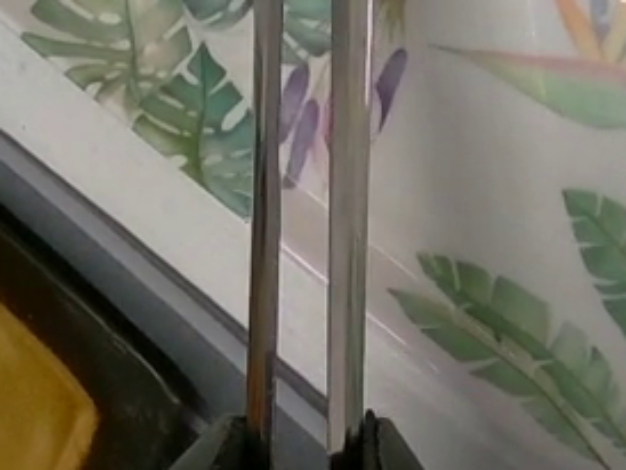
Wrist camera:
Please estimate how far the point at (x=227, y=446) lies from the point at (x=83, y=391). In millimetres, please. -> 146 mm
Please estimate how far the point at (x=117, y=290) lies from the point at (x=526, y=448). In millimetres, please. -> 120 mm
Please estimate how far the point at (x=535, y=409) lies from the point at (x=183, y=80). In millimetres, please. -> 129 mm
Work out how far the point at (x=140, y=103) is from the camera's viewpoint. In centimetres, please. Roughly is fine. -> Its depth is about 26 cm.
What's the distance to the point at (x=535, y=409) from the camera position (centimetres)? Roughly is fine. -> Roughly 22 cm from the viewpoint.
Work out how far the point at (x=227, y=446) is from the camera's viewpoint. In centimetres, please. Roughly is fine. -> 12 cm, roughly.
